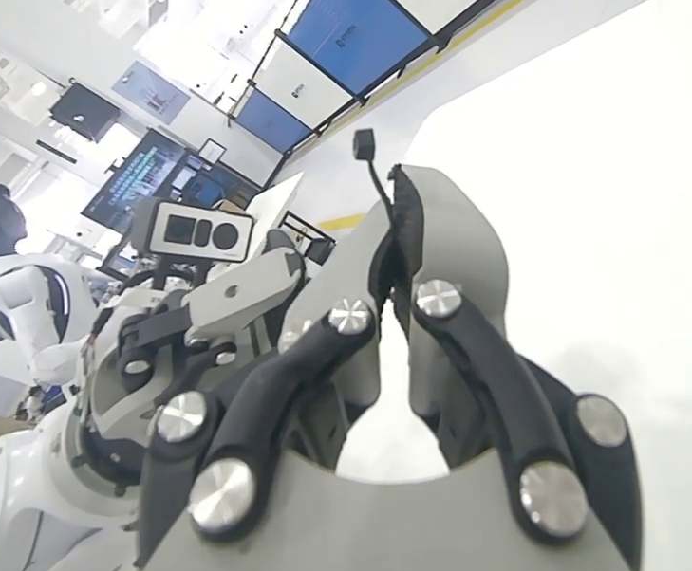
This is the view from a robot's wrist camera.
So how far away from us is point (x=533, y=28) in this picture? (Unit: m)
1.80m.
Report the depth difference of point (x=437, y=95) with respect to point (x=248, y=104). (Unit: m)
-2.38m.
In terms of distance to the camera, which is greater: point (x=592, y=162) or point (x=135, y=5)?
Point (x=135, y=5).
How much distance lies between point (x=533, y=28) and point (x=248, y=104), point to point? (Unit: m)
3.73m.
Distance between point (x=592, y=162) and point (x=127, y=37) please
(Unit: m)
6.57m.
